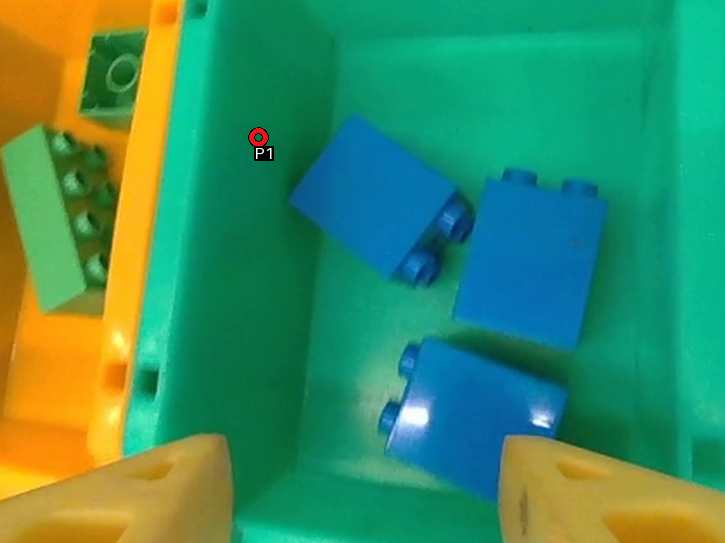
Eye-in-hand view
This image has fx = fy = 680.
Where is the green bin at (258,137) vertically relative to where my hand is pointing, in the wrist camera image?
0.011 metres up.
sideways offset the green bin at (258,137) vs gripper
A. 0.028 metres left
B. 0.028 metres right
A
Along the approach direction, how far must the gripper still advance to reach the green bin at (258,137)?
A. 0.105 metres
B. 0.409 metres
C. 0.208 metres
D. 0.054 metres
A
